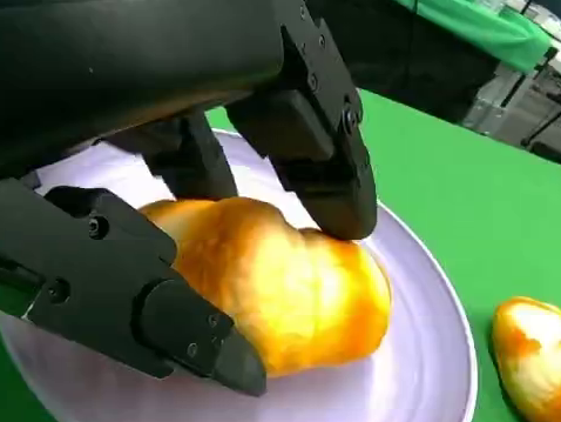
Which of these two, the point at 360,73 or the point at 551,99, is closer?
the point at 360,73

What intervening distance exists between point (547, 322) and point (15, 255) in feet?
0.762

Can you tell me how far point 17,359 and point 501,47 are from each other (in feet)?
2.880

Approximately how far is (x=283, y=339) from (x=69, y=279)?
7.1cm

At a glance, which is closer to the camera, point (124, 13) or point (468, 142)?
point (124, 13)

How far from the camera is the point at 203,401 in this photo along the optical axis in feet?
0.526

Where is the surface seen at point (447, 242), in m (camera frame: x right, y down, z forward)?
(0.113, 0.021, 0.309)

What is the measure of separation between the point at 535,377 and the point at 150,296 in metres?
0.188

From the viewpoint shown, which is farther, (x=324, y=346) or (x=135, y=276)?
(x=324, y=346)

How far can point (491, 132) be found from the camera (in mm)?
906

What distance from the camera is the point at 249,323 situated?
13.3cm

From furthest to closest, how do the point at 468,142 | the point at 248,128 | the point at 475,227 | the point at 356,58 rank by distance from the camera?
the point at 356,58 → the point at 468,142 → the point at 475,227 → the point at 248,128

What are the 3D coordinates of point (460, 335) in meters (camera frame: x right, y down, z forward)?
(0.081, 0.056, 0.207)

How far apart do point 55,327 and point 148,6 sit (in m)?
0.056

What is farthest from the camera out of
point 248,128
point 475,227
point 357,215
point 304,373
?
point 475,227

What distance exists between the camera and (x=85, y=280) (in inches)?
3.36

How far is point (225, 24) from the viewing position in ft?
0.255

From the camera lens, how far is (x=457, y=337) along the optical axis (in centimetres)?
20.8

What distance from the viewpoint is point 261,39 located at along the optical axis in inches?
3.35

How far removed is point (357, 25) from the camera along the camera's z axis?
0.784m

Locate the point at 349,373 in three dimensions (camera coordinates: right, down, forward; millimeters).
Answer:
(28, 67, 191)

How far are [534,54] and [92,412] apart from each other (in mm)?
902

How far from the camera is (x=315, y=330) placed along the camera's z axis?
0.142 meters
